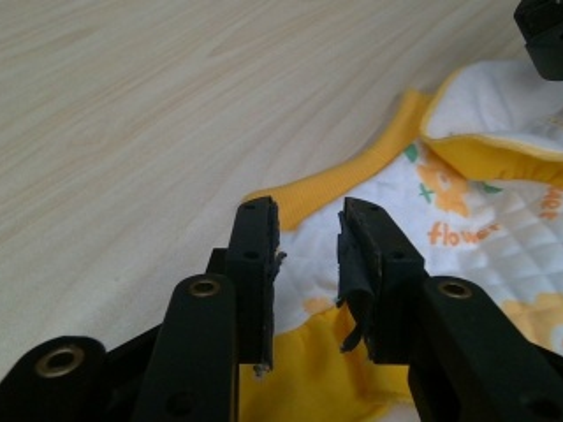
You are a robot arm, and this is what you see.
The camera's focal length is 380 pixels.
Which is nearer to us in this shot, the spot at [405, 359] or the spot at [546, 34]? the spot at [405, 359]
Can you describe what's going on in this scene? A black two-fingered gripper is positioned over a white quilted fabric item with yellow-orange trim and a printed flower pattern. The fabric lies on a pale surface with a wood-grain look. Part of another black object shows at the top right corner.
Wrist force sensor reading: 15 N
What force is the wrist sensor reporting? The wrist force sensor reads 15 N.
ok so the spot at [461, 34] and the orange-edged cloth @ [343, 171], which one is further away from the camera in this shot the spot at [461, 34]
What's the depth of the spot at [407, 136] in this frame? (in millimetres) roughly 183 millimetres
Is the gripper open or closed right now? Open, with a gap between the fingers
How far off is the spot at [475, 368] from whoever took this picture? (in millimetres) roughly 52 millimetres
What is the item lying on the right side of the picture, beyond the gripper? A quilted cloth garment or bib
